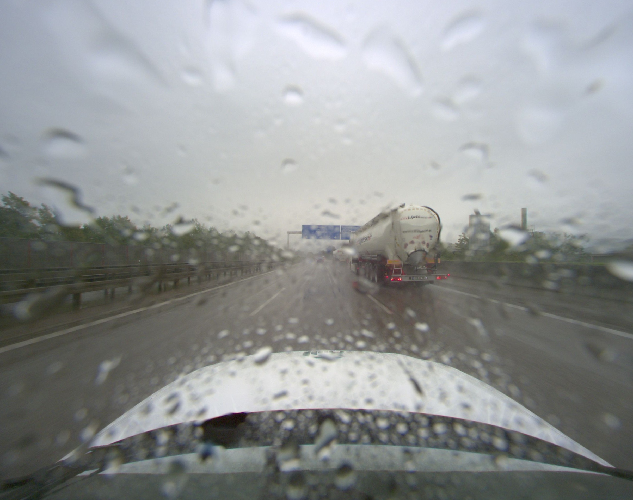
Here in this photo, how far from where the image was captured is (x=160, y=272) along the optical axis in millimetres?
14750

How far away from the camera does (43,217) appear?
1200 inches

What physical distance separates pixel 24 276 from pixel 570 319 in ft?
45.1

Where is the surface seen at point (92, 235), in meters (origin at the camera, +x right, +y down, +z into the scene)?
(-29.98, -1.96, 34.32)

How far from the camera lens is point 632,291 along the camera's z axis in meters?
7.73

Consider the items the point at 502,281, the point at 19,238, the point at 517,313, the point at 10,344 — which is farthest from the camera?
the point at 19,238

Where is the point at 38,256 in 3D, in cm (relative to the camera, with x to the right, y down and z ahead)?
(-2746, 64, 2538)

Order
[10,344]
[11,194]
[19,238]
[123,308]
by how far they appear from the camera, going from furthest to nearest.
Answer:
[11,194], [19,238], [123,308], [10,344]

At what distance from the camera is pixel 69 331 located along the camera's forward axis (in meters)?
5.36

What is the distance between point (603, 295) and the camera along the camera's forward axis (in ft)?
27.5

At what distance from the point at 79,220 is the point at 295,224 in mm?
41366

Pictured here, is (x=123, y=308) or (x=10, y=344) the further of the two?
(x=123, y=308)

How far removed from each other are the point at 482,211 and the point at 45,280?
74.2 feet

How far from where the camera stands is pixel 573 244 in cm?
1718

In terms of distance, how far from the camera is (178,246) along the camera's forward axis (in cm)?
5045

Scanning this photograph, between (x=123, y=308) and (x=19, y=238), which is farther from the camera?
(x=19, y=238)

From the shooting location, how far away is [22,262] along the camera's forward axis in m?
24.1

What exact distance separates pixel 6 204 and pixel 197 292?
3073cm

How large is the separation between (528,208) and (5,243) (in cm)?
9964

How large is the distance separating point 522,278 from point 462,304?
5.25 meters

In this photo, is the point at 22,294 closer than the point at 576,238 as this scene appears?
Yes

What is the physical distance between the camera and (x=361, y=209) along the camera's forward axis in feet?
214

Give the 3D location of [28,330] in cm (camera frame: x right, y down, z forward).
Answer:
(-620, 172, 550)
